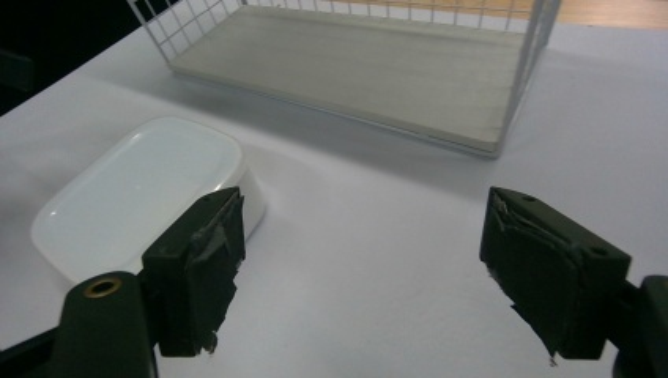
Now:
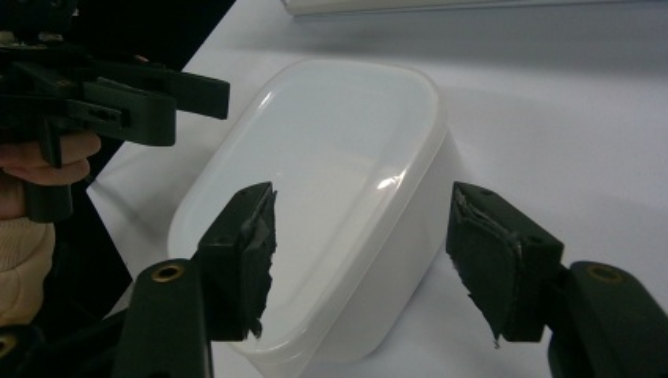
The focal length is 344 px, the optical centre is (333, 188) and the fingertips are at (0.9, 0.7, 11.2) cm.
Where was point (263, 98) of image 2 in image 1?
[133, 135]
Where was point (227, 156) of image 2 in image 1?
[98, 171]
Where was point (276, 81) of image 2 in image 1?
[145, 126]
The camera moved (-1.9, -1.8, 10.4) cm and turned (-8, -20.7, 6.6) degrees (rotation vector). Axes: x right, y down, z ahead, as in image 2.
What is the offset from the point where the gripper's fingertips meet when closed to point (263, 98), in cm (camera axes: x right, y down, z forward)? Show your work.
Match in image 1: (133, 135)
Lens distortion: small
With the camera's turn undone = (133, 135) rotated by (8, 20.7, -6.6) degrees = (266, 109)
Disparity in y = 109 - 98 = 11 px
Pixels from centre = 109 - 188 = -79 px
Depth = (focal length * move down - pixels from centre * move ahead) / disparity = (344 * (-1.8) - (-79) * 10.4) / 11 = (-619.2 - (-821.6)) / 11 = 202.4 / 11 = 18.4 cm
Right of the camera = (x - centre x) * depth / focal length = (263 - 333) * 18.4 / 344 = -3.7 cm
Down from the camera = (y - centre y) * depth / focal length = (98 - 188) * 18.4 / 344 = -4.8 cm
Offset = (right, down, depth) - fingertips = (-3.7, -4.8, 18.4) - (0.9, 0.7, 11.2) = (-4.6, -5.5, 7.2) cm
If I closed now, would that point be between the fingertips? no
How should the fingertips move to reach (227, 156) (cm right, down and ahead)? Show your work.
Match in image 1: (98, 171)
Lens distortion: small, but the point shifts too little to triangulate reliably
Estimated depth ~ 17.7 cm
Right of the camera = (x - centre x) * depth / focal length = (227 - 333) * 17.7 / 344 = -5.5 cm
Down from the camera = (y - centre y) * depth / focal length = (156 - 188) * 17.7 / 344 = -1.6 cm
Offset = (right, down, depth) - fingertips = (-5.5, -1.6, 17.7) - (0.9, 0.7, 11.2) = (-6.4, -2.3, 6.5) cm
If I closed now, would that point be between the fingertips? no
